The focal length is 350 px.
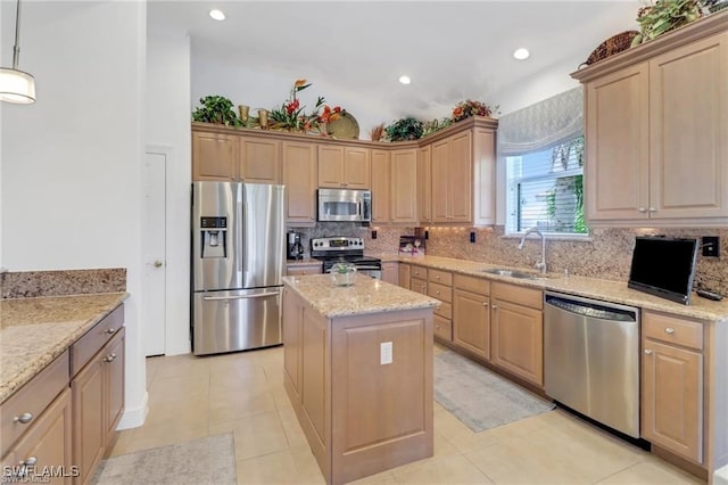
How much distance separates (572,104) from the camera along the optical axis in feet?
10.4

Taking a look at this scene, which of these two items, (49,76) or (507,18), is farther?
(507,18)

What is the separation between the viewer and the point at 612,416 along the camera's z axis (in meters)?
2.25

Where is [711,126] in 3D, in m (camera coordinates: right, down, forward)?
(1.97, -0.66, 2.01)

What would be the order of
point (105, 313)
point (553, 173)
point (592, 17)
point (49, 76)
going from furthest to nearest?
point (553, 173) → point (592, 17) → point (49, 76) → point (105, 313)

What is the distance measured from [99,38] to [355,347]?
2529mm

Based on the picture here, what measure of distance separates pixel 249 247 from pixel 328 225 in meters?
1.38

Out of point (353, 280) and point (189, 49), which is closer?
point (353, 280)

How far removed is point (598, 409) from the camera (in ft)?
7.66

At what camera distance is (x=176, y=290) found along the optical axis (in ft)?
12.5

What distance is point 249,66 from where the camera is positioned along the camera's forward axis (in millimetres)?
4461

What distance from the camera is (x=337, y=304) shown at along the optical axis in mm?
1954

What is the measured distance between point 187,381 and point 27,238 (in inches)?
66.0

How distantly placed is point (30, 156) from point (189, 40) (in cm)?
235

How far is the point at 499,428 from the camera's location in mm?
2416

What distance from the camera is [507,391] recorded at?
297 cm

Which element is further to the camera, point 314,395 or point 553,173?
point 553,173

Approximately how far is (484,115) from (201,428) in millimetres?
4015

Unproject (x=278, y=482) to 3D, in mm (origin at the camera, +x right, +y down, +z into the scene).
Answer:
(-465, 1295, 1913)

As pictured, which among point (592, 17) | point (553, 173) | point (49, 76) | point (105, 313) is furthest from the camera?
point (553, 173)

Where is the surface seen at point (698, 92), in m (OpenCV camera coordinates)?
(1.95, -0.87, 2.06)

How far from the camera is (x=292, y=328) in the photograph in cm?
265

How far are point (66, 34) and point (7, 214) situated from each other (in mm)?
1170
